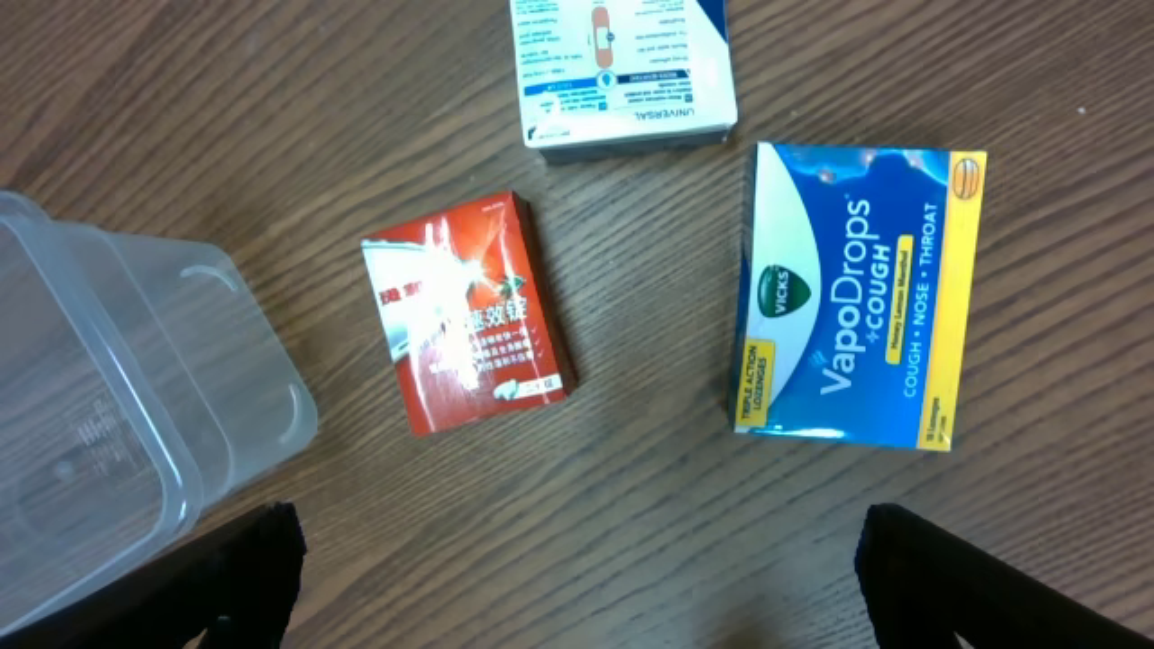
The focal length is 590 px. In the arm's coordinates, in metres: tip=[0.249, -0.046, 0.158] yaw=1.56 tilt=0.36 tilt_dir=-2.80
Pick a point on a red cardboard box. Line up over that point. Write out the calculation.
Red cardboard box: pixel (458, 287)
Going straight down, the gripper lands at: (622, 366)
Error right in the picture ≈ -0.065 m
Error up in the picture ≈ 0.035 m
Picture right, in the arm's axes = (cos(yaw), sin(yaw)) = (cos(1.56), sin(1.56)) = (0.011, 1.000)
Picture up, in the arm's axes = (-sin(yaw), cos(yaw)) = (-1.000, 0.011)
Move = error right × picture right + error up × picture up = -0.065 × (0.011, 1.000) + 0.035 × (-1.000, 0.011) = (-0.036, -0.065) m
New position = tip + move = (0.249, -0.046) + (-0.036, -0.065) = (0.213, -0.111) m
Distance to move = √((-0.036)² + (-0.065)²) = 0.074 m
Lined up before moving (within 0.02 m)? 0.074 ≥ 0.02, so no
